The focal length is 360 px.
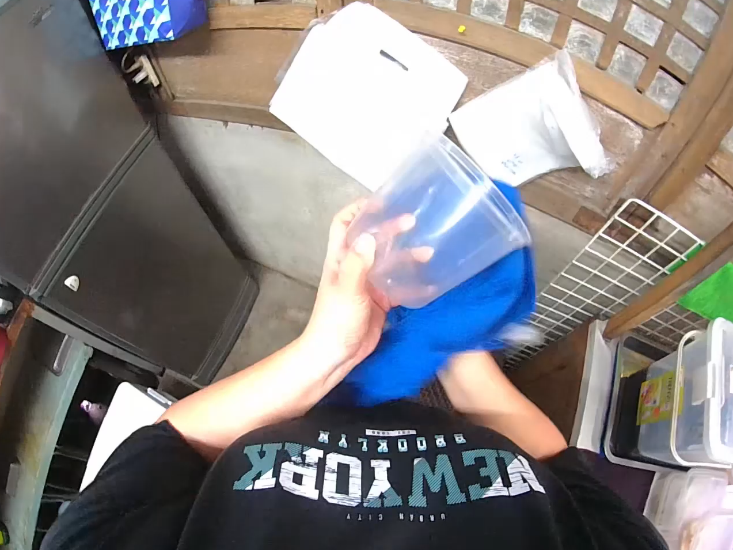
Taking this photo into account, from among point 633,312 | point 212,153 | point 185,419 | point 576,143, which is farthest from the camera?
point 212,153

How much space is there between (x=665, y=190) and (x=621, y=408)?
1.547 ft

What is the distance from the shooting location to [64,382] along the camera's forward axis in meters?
0.886

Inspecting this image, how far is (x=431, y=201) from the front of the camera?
31.8 centimetres

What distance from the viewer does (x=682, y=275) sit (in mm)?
450

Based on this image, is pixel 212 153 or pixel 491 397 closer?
pixel 491 397

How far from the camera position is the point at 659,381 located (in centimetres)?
49.2

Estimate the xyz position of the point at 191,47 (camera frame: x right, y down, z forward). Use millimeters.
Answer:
(-384, -529, 610)

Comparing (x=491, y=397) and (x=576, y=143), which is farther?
(x=576, y=143)

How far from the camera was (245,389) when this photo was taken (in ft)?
0.961

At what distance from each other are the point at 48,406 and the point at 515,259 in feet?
4.942

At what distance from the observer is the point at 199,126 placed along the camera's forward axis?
878 mm

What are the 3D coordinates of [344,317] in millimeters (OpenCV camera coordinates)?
(-17, 32, 269)

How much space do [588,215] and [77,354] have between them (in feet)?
5.160

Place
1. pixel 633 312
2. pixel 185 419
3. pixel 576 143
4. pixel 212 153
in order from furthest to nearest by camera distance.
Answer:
pixel 212 153, pixel 633 312, pixel 576 143, pixel 185 419

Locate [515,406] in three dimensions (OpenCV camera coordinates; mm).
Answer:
(150, 127, 312)

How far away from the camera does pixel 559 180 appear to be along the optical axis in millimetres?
588

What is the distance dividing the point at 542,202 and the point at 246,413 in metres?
0.632

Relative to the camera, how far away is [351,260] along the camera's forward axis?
0.249m

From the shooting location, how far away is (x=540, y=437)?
1.031ft

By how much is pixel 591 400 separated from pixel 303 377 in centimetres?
65.8

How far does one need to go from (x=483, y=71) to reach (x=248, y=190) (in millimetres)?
830
